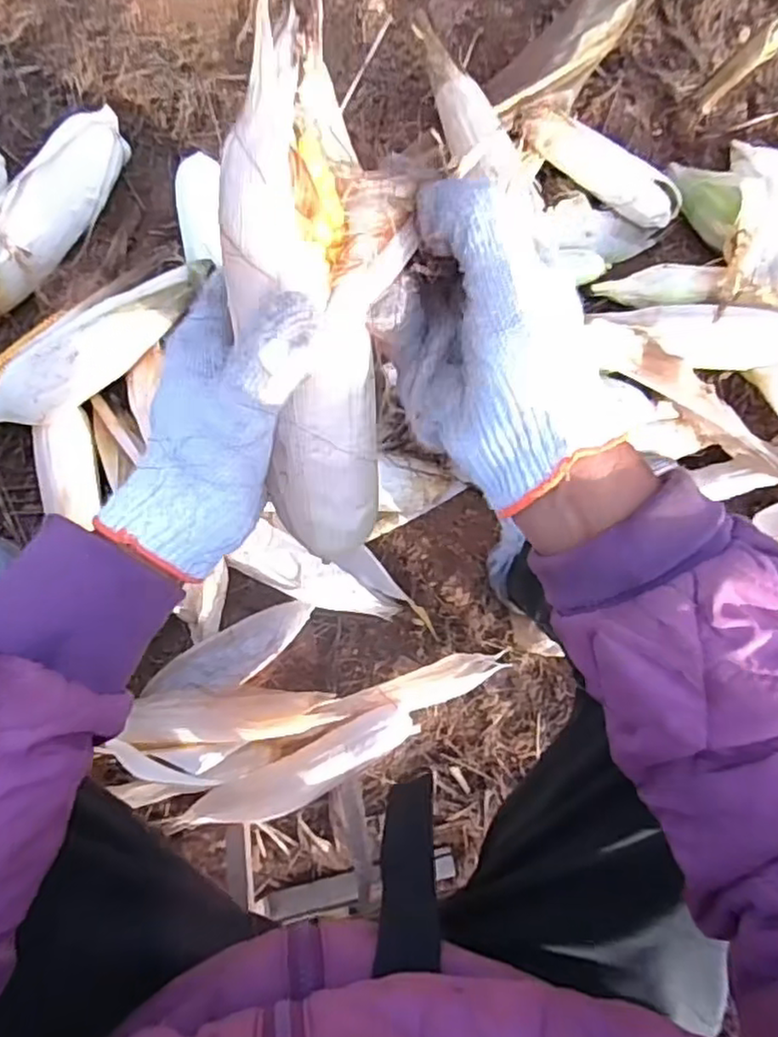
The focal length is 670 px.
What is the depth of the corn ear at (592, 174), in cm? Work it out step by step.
Edge pixels: (521, 119), (676, 217)
Actual size ≈ 18.8 cm
Apparent size = sqrt((676 - 521)^2 + (217 - 119)^2) = 183 px
Distance from the camera = focal length * actual size / apparent size = 670 * 18.8 / 183 = 68.8 cm
